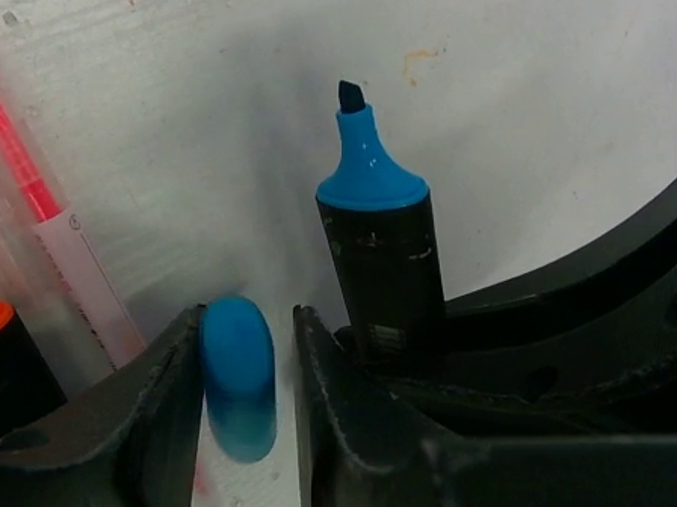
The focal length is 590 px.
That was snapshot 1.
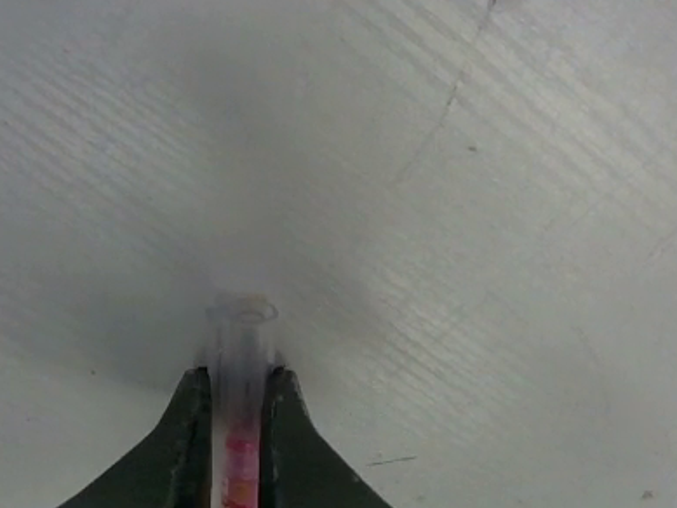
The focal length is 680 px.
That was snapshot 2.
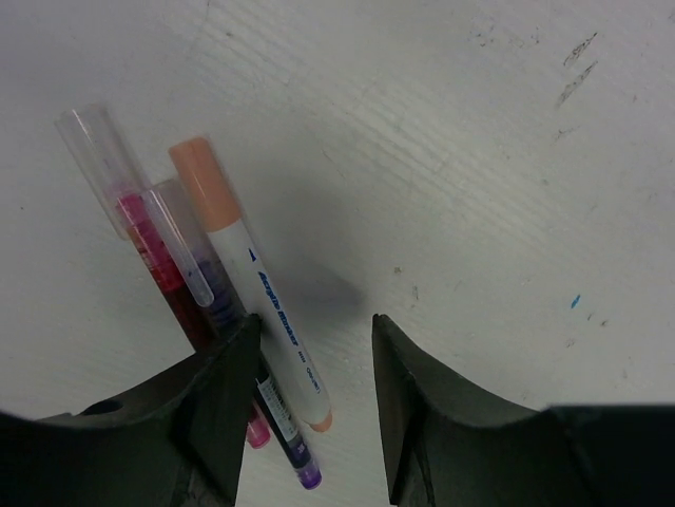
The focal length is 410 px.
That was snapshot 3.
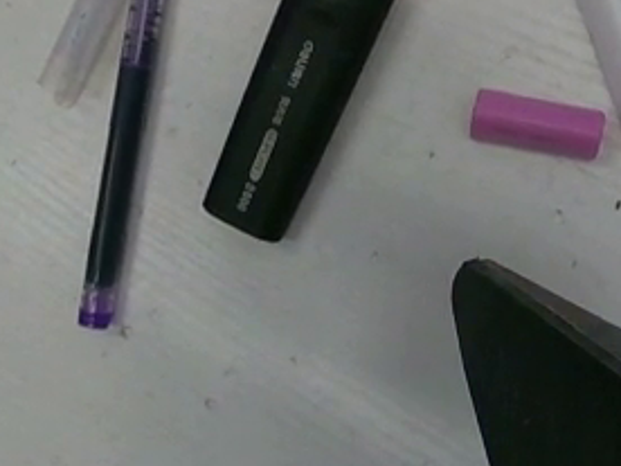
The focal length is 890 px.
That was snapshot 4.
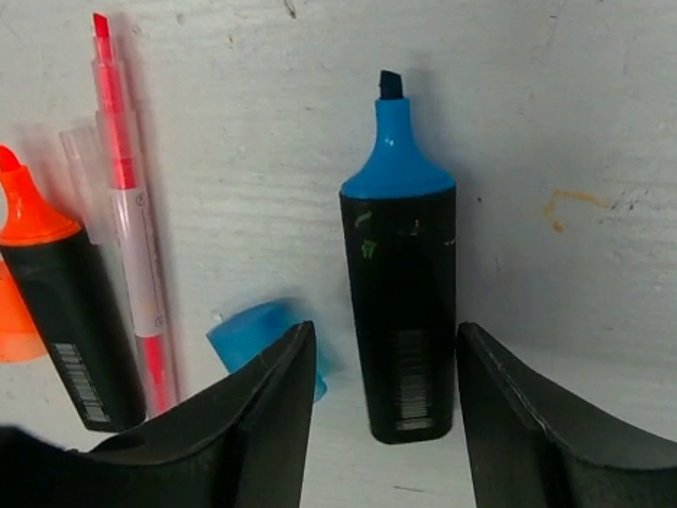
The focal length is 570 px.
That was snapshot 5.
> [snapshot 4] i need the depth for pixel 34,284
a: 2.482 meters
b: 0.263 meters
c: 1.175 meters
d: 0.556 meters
b: 0.263 meters
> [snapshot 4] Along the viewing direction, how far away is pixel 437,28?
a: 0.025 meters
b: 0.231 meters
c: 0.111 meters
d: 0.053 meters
b: 0.231 meters
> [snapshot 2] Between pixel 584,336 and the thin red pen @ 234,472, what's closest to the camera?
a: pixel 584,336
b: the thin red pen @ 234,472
b: the thin red pen @ 234,472
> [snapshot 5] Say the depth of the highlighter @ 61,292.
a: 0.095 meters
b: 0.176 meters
b: 0.176 meters
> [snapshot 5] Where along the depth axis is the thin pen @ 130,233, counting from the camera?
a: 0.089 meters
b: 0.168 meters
b: 0.168 meters
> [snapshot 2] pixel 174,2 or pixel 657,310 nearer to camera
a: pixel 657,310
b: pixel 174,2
b: pixel 174,2
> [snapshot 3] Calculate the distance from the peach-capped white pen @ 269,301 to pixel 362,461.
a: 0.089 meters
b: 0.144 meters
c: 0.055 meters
a: 0.089 meters
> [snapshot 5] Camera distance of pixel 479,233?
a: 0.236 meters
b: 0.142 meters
b: 0.142 meters
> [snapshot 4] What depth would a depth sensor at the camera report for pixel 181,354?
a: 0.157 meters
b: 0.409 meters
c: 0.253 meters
c: 0.253 meters
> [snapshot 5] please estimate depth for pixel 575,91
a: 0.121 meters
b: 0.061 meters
a: 0.121 meters
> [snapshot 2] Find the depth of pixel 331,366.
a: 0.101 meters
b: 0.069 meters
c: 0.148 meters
c: 0.148 meters
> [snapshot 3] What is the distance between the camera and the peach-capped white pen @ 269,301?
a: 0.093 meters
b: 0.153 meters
b: 0.153 meters
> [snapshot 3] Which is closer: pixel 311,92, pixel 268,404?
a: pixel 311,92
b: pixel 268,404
a: pixel 311,92
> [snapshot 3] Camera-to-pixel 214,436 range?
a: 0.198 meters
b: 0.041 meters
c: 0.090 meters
c: 0.090 meters
